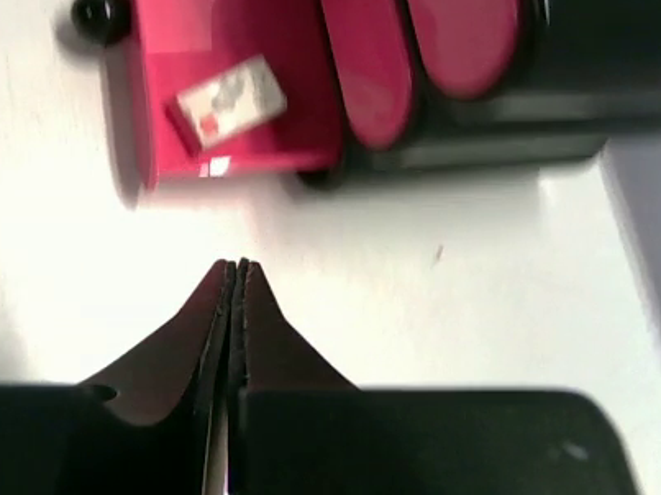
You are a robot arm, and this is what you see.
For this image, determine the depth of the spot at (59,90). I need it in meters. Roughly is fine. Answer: Looks like 0.30m.
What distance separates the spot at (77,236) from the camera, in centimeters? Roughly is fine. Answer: Close to 29cm.
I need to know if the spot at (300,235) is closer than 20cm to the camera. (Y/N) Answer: N.
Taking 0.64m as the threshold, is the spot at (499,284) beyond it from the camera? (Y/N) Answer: N.
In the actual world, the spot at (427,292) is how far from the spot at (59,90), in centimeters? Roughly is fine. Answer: Just about 23cm.
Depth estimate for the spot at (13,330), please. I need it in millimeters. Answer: Depth: 274mm.
